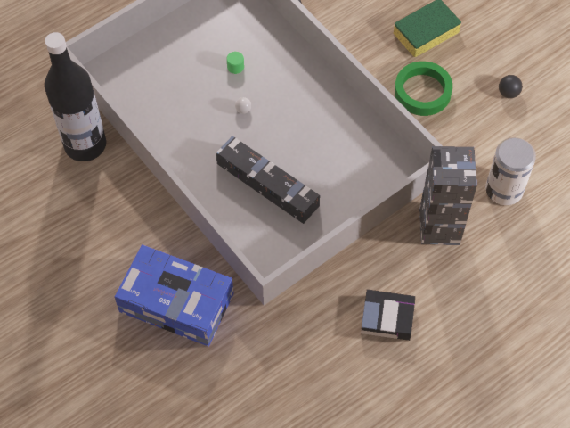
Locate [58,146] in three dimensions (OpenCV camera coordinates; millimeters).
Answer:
(-403, -120, 2055)

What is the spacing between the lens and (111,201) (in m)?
2.001

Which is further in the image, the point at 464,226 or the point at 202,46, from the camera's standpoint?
the point at 202,46

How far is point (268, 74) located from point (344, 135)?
191 millimetres

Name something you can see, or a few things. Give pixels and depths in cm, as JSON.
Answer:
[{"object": "box", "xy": [268, 179], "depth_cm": 197.2}]

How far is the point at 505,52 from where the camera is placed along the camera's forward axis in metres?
2.150

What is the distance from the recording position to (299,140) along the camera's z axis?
2056 mm

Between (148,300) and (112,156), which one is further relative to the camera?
(112,156)

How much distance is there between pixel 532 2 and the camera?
86.84 inches

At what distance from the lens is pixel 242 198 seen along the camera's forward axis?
200.0 centimetres

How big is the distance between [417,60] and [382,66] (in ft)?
0.218

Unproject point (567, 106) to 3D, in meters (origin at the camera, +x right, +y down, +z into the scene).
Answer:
(0.512, -0.194, 2.092)

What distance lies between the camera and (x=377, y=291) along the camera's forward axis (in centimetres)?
188.9

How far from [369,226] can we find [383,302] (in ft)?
0.481

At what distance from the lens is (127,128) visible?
199.4 cm

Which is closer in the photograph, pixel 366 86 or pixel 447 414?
pixel 447 414

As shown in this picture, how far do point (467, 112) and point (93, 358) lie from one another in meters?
0.793

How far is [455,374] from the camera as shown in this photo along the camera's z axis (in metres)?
1.848
